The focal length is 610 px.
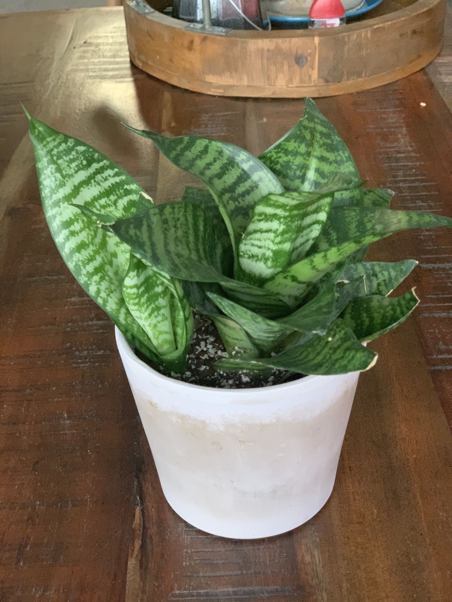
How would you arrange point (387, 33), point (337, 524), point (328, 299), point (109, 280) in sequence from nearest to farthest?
1. point (328, 299)
2. point (109, 280)
3. point (337, 524)
4. point (387, 33)

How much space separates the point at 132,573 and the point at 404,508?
0.46 ft

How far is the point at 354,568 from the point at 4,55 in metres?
0.79

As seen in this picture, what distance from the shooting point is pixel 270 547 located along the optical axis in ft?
1.00

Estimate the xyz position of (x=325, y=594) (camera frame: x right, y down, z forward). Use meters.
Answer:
(0.05, 0.14, 0.28)

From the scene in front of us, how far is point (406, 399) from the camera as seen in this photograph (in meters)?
0.37

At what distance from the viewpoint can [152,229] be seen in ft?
0.69

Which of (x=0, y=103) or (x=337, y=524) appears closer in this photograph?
(x=337, y=524)

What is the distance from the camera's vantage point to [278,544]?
31 centimetres

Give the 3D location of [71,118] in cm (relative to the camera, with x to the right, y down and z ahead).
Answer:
(-17, -20, 67)

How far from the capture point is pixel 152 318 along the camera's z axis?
253mm

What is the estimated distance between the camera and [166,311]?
0.26 metres

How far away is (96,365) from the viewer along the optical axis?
0.40 m

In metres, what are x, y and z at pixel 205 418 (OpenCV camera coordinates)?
(-0.01, 0.05, 0.25)

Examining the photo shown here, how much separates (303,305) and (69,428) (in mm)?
186

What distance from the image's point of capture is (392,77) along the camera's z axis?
0.69 meters

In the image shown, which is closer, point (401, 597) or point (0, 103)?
point (401, 597)

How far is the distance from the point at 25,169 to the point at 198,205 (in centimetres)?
40

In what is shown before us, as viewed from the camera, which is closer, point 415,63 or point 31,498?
point 31,498

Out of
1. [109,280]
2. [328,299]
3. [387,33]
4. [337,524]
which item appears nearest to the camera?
[328,299]

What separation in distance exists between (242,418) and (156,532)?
107mm

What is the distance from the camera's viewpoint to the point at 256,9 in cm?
75

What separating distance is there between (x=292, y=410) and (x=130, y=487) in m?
0.13
